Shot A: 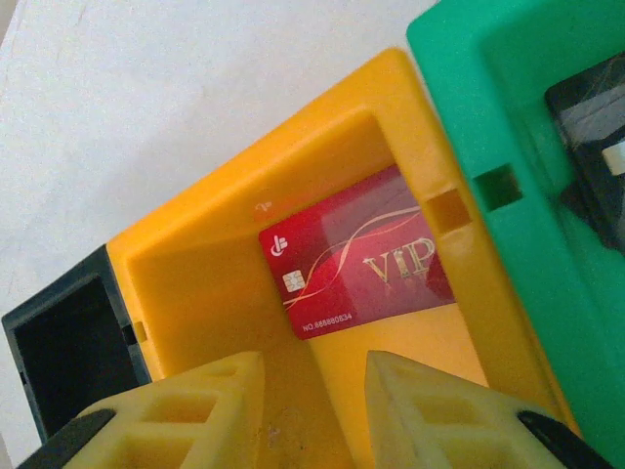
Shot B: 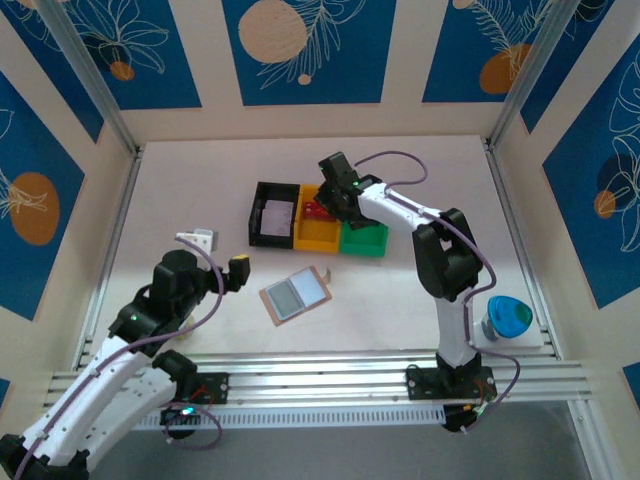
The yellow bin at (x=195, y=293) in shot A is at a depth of 0.15 metres.
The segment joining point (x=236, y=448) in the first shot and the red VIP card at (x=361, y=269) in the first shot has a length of 0.10 metres.
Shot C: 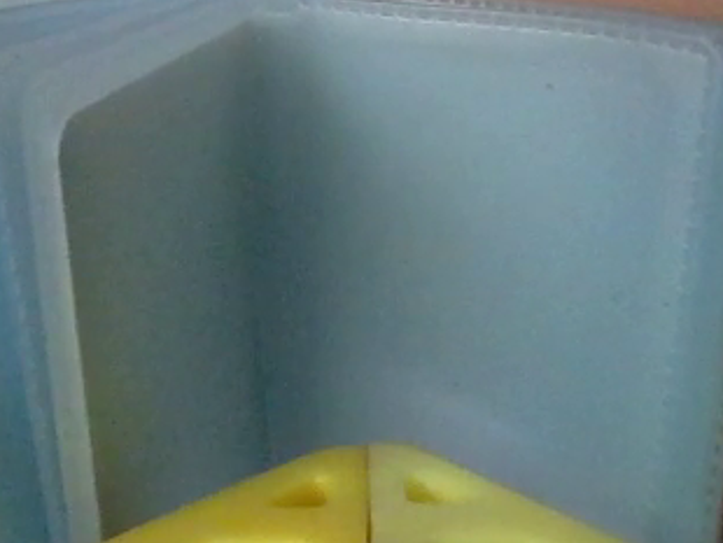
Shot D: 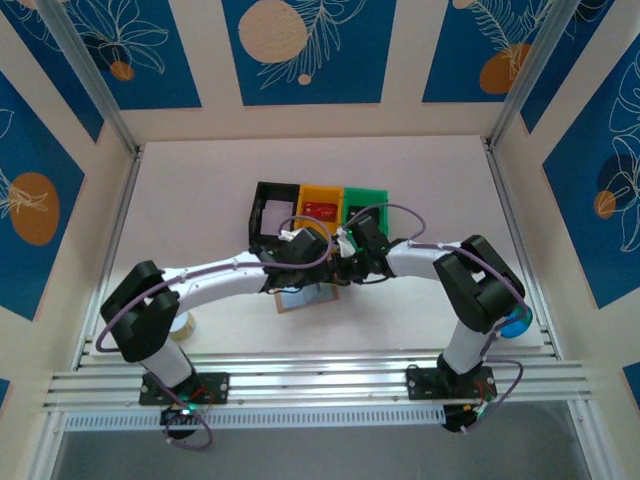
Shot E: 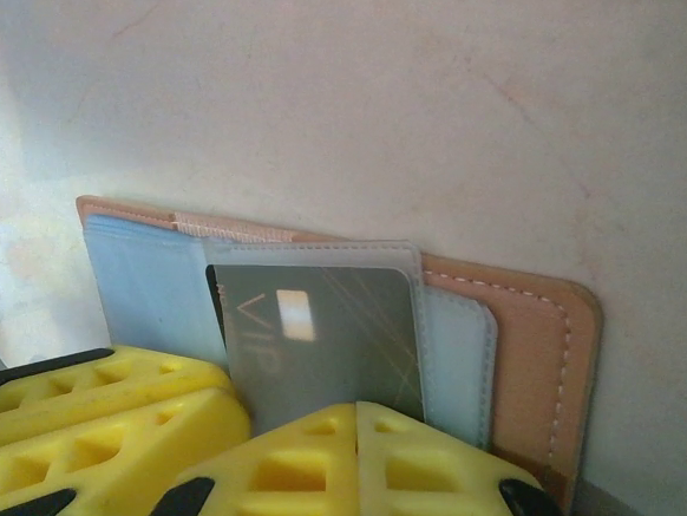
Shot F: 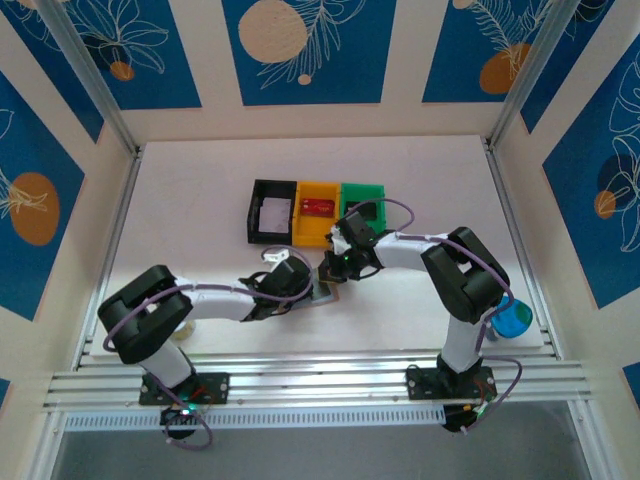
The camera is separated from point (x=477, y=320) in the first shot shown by 0.08 metres.
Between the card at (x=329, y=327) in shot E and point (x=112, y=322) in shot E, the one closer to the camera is the card at (x=329, y=327) in shot E.
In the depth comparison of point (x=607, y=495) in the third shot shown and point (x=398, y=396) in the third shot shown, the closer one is point (x=607, y=495) in the third shot shown.
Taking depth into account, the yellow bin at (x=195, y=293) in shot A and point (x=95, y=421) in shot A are 0.09 metres apart.
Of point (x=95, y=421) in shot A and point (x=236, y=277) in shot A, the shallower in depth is point (x=95, y=421) in shot A.
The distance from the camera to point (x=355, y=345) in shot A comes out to 0.17 metres.
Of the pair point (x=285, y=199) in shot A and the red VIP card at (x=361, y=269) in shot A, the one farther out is the red VIP card at (x=361, y=269) in shot A.
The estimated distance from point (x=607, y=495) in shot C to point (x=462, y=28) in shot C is 0.05 metres.
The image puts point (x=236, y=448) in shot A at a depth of 0.07 metres.
